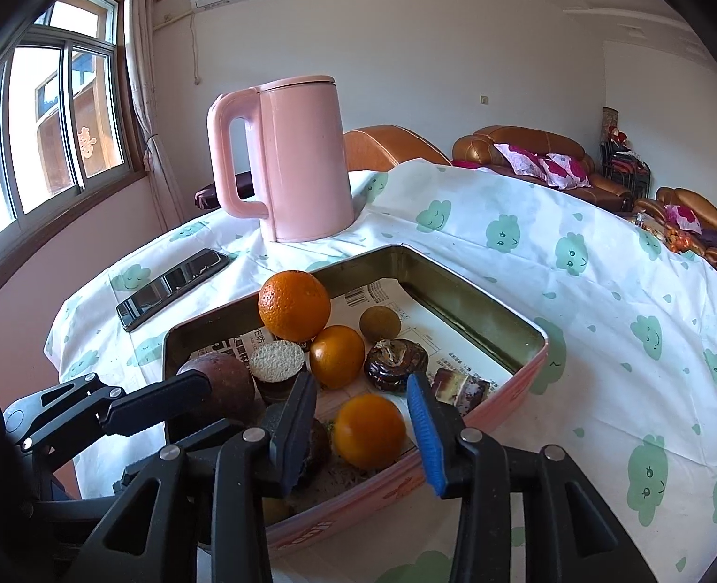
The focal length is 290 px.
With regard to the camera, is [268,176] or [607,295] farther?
[268,176]

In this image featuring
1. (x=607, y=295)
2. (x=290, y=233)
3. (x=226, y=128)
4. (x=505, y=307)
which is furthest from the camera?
(x=290, y=233)

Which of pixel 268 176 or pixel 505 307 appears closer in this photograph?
pixel 505 307

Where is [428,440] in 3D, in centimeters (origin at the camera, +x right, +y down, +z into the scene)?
(2.2, 4.7, 8.1)

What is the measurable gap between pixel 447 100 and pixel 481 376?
108.17 inches

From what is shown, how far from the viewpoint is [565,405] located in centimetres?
14.0

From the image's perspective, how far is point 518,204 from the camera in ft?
1.06

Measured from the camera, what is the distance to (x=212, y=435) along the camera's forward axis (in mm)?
84

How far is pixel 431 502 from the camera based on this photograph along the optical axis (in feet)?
0.36

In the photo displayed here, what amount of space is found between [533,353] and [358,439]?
0.11 meters

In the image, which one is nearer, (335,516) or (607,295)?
(335,516)

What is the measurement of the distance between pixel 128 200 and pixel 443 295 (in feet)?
6.33

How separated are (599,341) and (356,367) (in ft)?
0.67

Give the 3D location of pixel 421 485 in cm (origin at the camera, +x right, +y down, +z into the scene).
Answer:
(3.2, 9.7, 11.8)

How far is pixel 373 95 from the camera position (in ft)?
6.46

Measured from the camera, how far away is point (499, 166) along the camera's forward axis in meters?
2.02

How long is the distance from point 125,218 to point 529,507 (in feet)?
6.50

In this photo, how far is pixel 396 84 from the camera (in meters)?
1.95

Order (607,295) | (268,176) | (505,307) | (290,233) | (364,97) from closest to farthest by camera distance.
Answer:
(505,307)
(607,295)
(268,176)
(290,233)
(364,97)

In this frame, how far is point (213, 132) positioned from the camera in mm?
257

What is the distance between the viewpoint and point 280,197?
0.34 metres

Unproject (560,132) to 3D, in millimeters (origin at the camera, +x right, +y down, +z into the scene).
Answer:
(2419, -1959, 2443)

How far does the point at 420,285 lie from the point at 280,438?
7.36 inches
